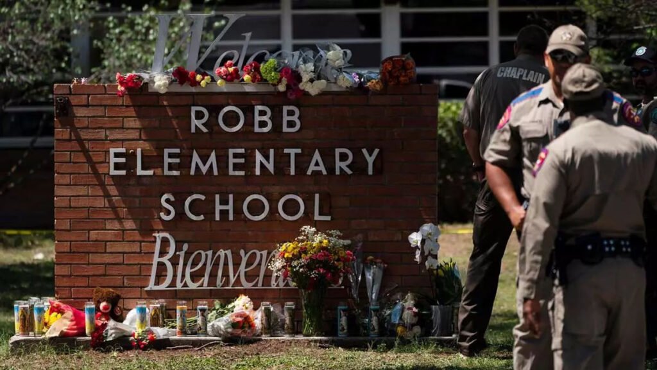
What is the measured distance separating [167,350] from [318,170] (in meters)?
1.67

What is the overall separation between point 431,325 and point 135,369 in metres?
2.38

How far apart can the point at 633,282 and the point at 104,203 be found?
6.73 m

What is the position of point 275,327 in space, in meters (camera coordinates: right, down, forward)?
(-0.37, 1.00, 14.31)

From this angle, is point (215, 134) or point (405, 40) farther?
point (405, 40)

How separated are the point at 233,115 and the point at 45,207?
1654 centimetres

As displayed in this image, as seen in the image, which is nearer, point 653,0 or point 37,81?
point 653,0

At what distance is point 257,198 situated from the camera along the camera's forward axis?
47.4 ft

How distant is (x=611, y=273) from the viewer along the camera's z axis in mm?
8343

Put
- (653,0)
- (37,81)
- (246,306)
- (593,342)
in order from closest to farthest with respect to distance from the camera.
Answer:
(593,342), (246,306), (653,0), (37,81)

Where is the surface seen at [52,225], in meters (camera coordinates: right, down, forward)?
(-4.10, 0.61, 30.34)

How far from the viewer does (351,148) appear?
47.2 ft

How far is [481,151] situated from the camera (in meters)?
12.7

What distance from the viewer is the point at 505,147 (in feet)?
31.6

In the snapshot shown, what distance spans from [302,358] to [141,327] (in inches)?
54.5

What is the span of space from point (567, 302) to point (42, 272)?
15.5 m

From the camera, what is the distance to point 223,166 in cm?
1448

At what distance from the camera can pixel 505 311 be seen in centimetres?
1902

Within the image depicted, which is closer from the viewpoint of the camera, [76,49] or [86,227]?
[86,227]

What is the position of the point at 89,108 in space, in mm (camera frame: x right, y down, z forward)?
(-1697, -544, 14484)

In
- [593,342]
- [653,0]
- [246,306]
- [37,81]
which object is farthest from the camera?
[37,81]

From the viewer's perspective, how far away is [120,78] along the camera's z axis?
14.3 m

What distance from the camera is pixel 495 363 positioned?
1280 cm
